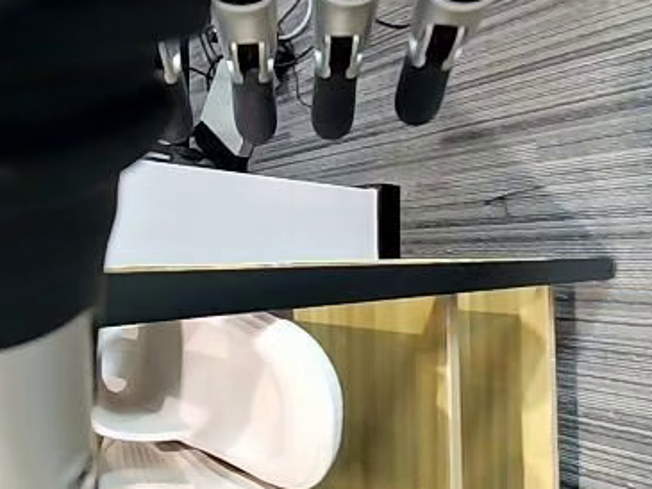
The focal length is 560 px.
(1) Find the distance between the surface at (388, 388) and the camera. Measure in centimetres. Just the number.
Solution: 46.9
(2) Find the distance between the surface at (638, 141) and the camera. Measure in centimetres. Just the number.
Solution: 63.5
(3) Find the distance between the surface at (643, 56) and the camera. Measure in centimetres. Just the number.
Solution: 63.8
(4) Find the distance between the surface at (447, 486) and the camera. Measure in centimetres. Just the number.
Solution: 45.3
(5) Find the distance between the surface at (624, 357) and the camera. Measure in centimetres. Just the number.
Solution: 62.1
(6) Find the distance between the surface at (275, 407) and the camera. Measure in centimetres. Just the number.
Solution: 27.5
